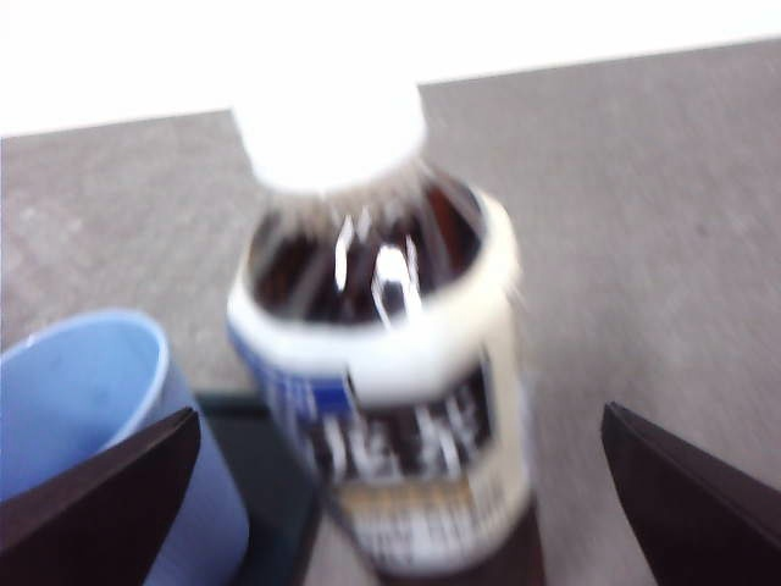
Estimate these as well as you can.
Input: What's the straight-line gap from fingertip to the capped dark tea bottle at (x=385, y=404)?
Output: about 17 millimetres
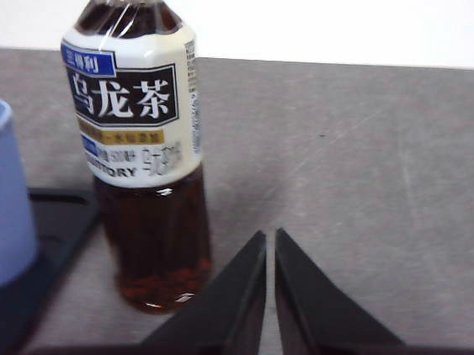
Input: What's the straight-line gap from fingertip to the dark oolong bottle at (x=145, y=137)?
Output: about 106 millimetres
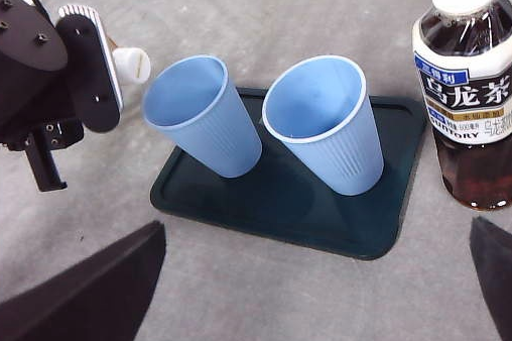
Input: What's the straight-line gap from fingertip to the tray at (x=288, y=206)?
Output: about 304 millimetres
